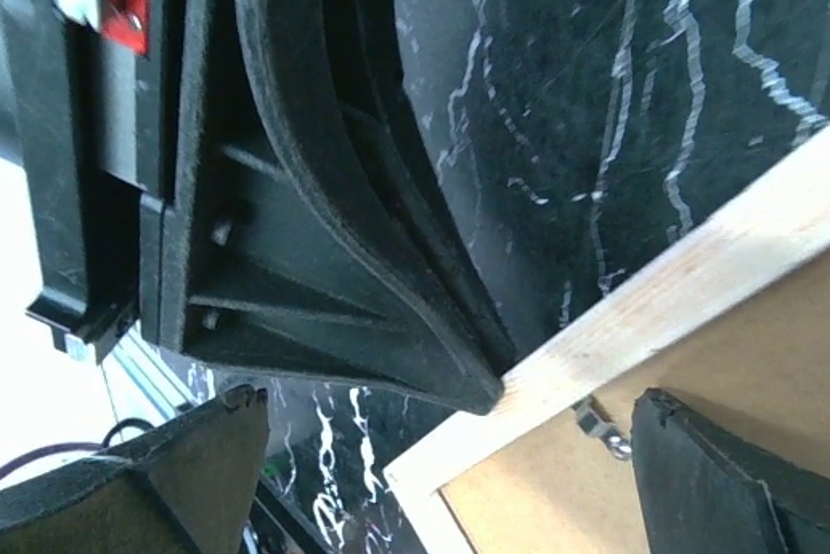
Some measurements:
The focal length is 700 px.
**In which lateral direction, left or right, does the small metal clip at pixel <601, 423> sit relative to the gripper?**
right

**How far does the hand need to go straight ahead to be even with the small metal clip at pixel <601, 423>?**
7 mm

